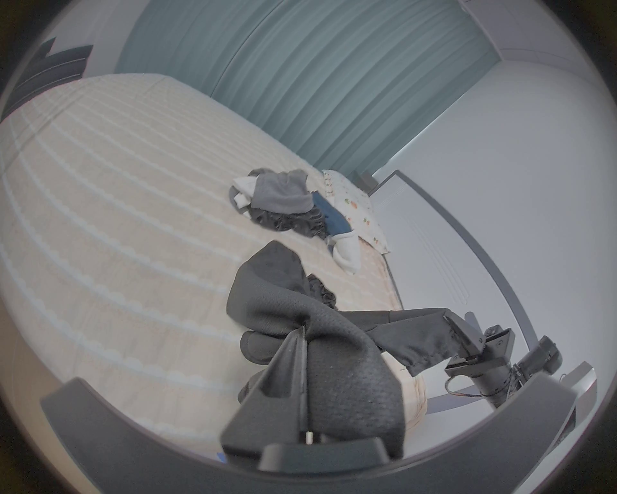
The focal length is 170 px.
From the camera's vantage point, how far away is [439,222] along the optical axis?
70.7 centimetres

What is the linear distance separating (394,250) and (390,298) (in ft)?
1.00

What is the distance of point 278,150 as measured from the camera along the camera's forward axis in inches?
37.57

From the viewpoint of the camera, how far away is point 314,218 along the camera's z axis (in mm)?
513

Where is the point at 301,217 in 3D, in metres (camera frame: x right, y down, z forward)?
(-0.020, -0.087, 0.490)

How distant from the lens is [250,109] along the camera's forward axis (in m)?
1.17

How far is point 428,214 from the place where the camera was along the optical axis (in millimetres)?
785

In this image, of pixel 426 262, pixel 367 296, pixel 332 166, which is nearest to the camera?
pixel 367 296

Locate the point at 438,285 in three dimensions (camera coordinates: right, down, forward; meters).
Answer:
(0.549, 0.163, 0.583)

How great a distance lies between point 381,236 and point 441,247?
13.42 inches

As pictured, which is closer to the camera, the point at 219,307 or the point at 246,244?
the point at 219,307

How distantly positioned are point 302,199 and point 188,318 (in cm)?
37.5

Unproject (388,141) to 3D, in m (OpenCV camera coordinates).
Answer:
(0.768, -1.001, 1.342)

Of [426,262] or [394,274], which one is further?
[394,274]

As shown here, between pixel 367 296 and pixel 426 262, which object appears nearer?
pixel 367 296

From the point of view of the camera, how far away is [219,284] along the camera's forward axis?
273 millimetres

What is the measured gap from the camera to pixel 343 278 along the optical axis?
54.8 centimetres

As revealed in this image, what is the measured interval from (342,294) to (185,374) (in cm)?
42.8

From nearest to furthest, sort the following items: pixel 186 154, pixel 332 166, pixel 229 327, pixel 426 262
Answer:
1. pixel 229 327
2. pixel 186 154
3. pixel 426 262
4. pixel 332 166

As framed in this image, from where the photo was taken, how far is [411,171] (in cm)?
107.9

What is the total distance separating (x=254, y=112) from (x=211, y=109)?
607 millimetres

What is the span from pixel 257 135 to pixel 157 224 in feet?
3.05

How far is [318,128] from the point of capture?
4.258ft
